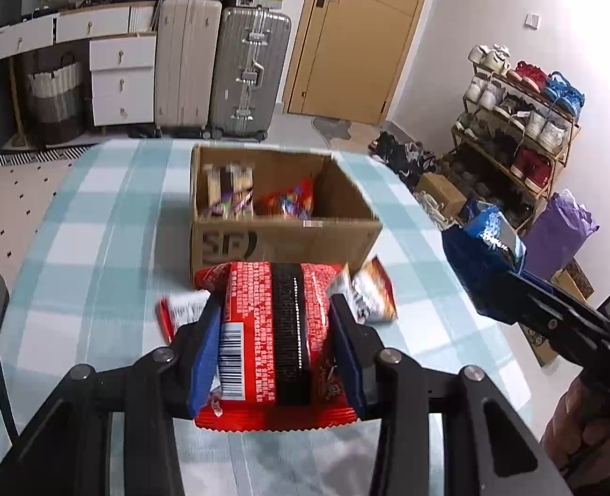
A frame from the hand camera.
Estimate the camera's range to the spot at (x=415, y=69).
2.30m.

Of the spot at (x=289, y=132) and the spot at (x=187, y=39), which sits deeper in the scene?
The spot at (x=289, y=132).

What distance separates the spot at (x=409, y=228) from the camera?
0.56m.

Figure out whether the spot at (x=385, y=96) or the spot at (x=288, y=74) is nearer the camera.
The spot at (x=288, y=74).

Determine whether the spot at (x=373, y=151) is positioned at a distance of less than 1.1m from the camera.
No.

